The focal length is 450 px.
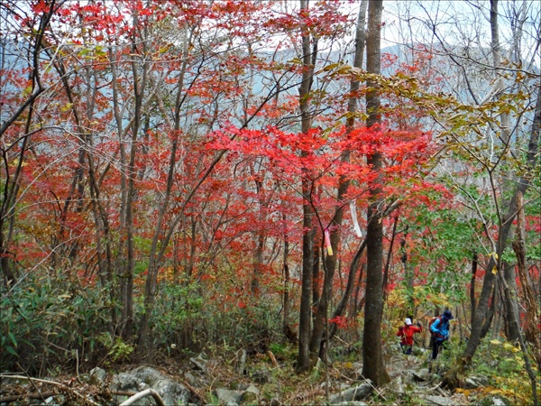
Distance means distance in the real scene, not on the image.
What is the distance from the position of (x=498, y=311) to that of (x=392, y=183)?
10.2 metres

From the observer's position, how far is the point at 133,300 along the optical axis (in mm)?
7875

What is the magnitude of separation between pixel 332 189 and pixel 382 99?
2.38m

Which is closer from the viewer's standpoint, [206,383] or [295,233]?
[206,383]

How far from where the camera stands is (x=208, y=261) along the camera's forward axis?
31.7 feet

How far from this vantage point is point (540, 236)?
31.9ft

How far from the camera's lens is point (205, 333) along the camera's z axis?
9203mm

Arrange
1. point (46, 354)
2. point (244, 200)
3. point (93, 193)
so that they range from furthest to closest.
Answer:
1. point (244, 200)
2. point (93, 193)
3. point (46, 354)

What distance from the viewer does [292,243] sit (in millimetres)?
11711

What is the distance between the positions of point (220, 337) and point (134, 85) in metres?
5.44

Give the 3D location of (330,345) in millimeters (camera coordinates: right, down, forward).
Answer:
(1417, 3357, 10750)

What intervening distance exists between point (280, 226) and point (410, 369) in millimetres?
3986

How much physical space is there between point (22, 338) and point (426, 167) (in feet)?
17.4

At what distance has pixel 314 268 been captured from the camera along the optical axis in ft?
34.2

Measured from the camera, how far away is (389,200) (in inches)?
301

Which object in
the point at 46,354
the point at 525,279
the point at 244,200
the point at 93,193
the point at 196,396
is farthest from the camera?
the point at 244,200

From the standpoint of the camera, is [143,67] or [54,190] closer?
[143,67]

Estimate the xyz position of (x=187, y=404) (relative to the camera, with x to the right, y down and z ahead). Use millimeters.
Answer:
(-1159, 2832, 6391)

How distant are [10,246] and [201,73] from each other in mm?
4450

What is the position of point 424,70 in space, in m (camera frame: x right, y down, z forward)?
(4.01, -3.44, 11.86)

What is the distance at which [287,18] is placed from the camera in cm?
724

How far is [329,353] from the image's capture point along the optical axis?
33.1 feet

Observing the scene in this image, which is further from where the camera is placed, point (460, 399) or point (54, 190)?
point (54, 190)
